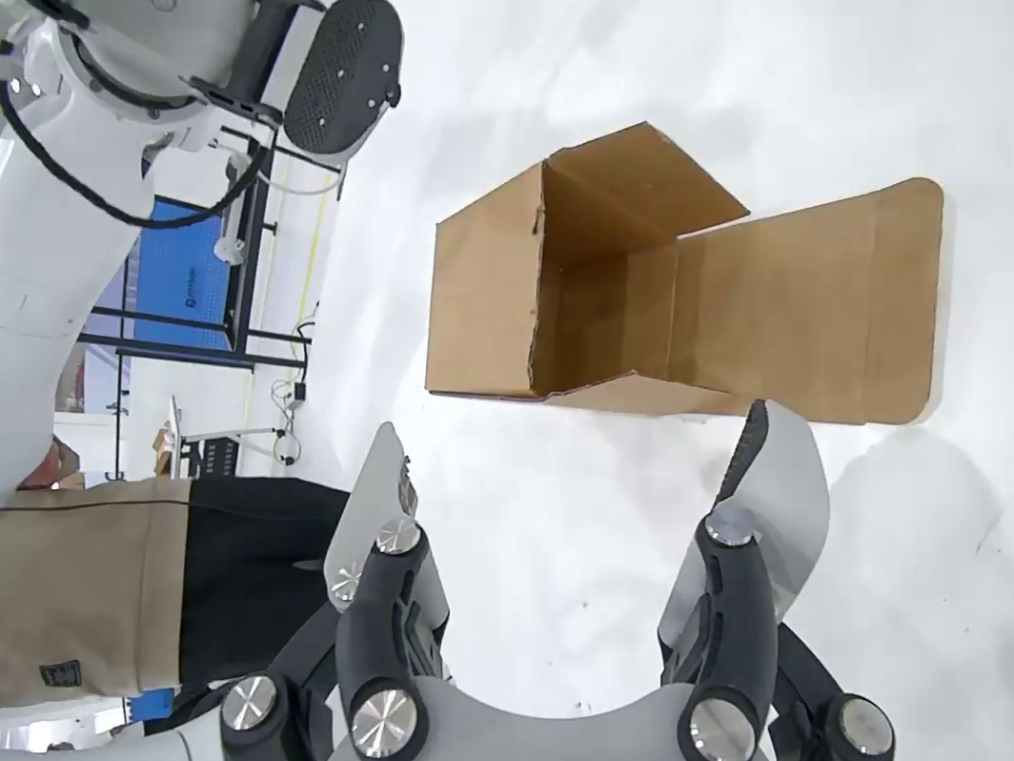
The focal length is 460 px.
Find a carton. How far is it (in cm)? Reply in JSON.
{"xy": [591, 282], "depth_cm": 24.1}
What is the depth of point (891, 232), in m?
0.144
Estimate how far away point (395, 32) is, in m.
0.156
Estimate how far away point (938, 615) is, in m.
0.131
